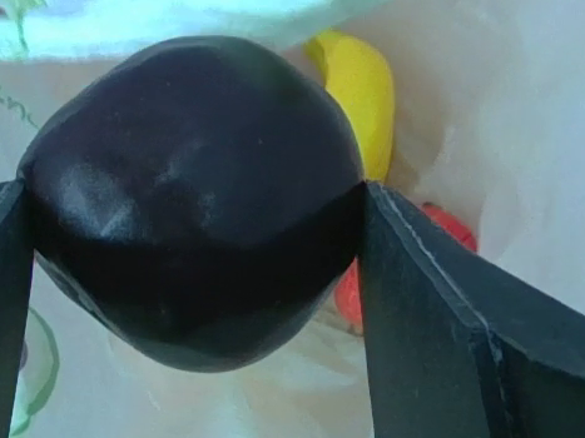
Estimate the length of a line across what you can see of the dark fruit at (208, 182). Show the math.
Actual size ≈ 5.5 cm
Edge pixels: (98, 320), (299, 70)
Size in pixels = √((299 − 98)² + (320 − 70)²) = 321 px
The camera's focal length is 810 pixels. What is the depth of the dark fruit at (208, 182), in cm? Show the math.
Depth = focal length × actual size ÷ size in pixels = 810 × 5.5 ÷ 321 = 13.9 cm
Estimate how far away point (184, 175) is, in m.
0.130
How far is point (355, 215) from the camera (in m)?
0.137
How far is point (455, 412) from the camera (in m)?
0.085
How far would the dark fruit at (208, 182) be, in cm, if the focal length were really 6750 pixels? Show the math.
Depth = focal length × actual size ÷ size in pixels = 6750 × 5.5 ÷ 321 = 115.7 cm
